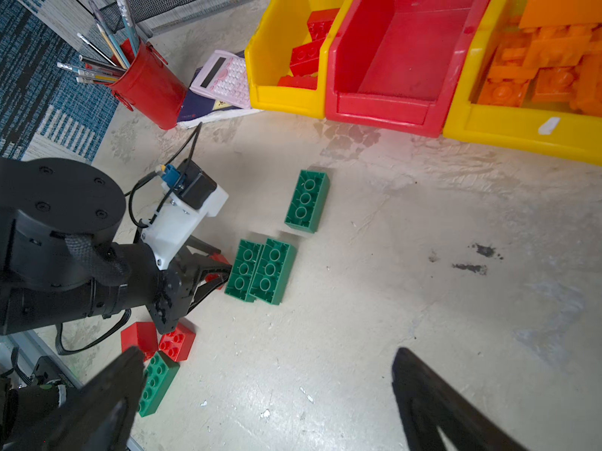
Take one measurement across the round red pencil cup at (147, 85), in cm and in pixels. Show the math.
Physical size ≈ 9.4 cm
Opposite edges: (135, 107), (163, 58)
Size in pixels = √((163 − 135)² + (107 − 58)²) = 56 px
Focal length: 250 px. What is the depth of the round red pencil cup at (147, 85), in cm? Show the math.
Depth = focal length × physical size / size in pixels = 250 × 9.4 / 56 = 42.0 cm
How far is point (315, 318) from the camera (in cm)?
26.5
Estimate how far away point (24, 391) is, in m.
0.367
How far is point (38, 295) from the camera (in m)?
0.169
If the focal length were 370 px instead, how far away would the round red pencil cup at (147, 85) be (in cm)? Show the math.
Depth = focal length × physical size / size in pixels = 370 × 9.4 / 56 = 62.1 cm
